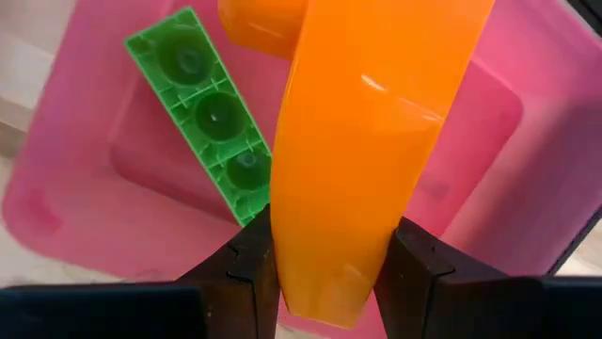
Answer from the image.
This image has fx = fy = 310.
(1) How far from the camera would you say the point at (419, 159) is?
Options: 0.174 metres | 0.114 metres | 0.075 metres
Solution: 0.075 metres
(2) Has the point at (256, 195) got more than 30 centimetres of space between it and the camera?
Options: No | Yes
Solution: No
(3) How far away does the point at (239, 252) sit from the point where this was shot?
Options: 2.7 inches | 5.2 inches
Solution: 2.7 inches
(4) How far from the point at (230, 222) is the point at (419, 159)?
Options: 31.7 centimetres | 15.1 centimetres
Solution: 15.1 centimetres
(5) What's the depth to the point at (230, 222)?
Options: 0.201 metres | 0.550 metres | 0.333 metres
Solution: 0.201 metres
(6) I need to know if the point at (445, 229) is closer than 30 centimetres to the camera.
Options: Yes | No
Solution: Yes
